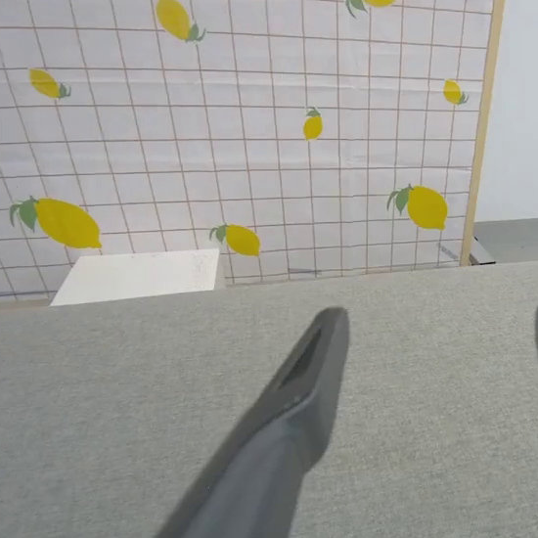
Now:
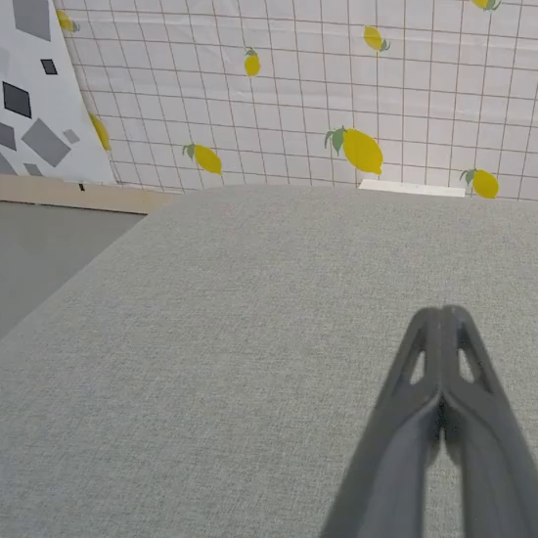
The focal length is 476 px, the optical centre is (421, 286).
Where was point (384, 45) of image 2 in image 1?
[63, 91]
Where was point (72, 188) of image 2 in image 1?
out of view
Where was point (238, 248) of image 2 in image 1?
out of view
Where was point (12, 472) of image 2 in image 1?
out of view
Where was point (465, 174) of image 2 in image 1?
[214, 232]
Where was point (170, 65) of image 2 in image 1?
out of view
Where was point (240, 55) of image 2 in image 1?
out of view
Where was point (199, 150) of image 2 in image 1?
out of view
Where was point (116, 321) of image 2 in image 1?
out of view
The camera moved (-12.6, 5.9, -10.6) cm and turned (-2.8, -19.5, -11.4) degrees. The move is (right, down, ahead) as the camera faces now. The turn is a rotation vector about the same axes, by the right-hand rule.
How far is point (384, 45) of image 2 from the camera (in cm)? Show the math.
Match in image 1: (63, 91)
Lens distortion: too large to triangulate
Depth by eye ≈ 85.1 cm
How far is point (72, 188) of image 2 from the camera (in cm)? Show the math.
Match in image 1: out of view, so can't triangulate
Depth by eye ≈ 110.8 cm
